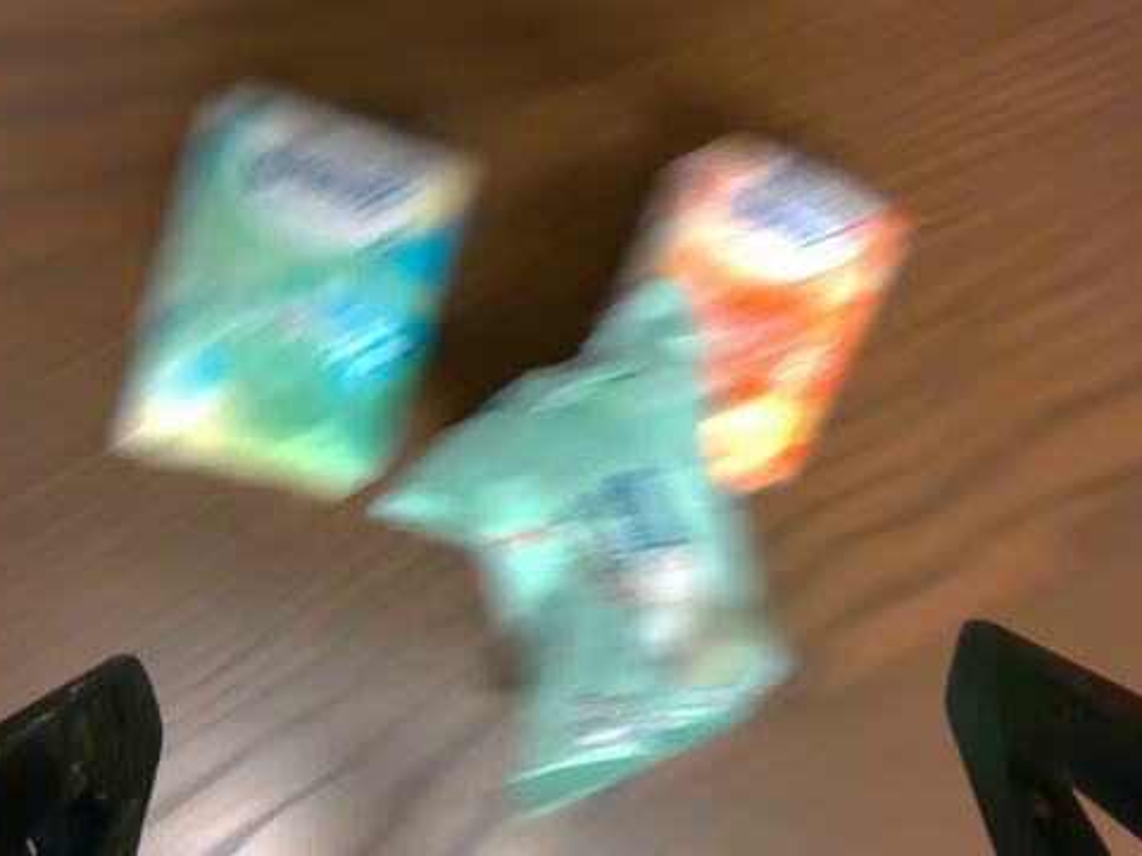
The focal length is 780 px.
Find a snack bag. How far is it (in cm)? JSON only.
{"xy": [319, 200], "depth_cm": 15.3}
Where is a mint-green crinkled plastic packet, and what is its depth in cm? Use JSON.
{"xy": [565, 483], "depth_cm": 16.8}
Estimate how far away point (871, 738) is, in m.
0.24
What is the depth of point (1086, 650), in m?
0.26
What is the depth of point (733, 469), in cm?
19.2
